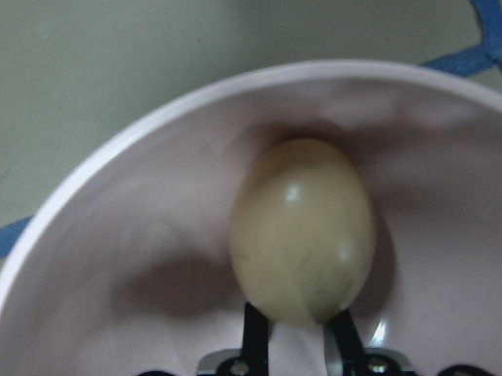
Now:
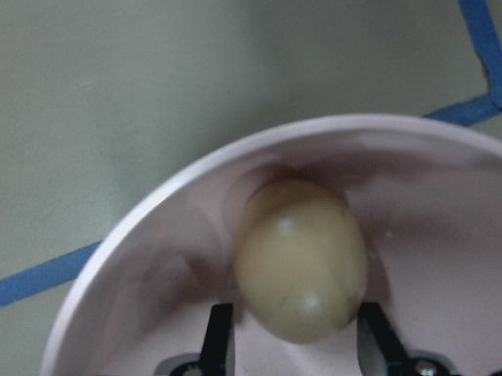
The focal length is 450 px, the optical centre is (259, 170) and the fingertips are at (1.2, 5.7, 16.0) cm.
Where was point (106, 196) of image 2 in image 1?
[66, 156]
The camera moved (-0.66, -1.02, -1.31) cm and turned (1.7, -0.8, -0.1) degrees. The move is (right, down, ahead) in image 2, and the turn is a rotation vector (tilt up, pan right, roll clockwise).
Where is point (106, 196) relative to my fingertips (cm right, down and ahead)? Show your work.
Match in image 1: (66, 156)
Lens distortion: small
Corrected for the turn = (66, 156) rotated by (-1.7, 0.8, 0.1) degrees = (74, 169)
Disparity in x = 74 − 106 = -32 px
Pixels from centre = 74 − 259 = -185 px
Depth = (focal length × move right − pixels from centre × move ahead) ÷ disparity = (450 × (-0.66) − (-185) × (-1.31)) ÷ (-32) = (-297 − 242.35) ÷ (-32) = -539.35 ÷ (-32) = 16.9 cm
Right of the camera = (x − centre x) × depth ÷ focal length = (106 − 259) × 16.9 ÷ 450 = -5.7 cm
Down from the camera = (y − centre y) × depth ÷ focal length = (196 − 170) × 16.9 ÷ 450 = 1.0 cm
From the fingertips = (right, down, depth) − fingertips = (-5.7, 1.0, 16.9) − (1.2, 5.7, 16.0) = (-6.9, -4.7, 0.9) cm
Between the fingers? no
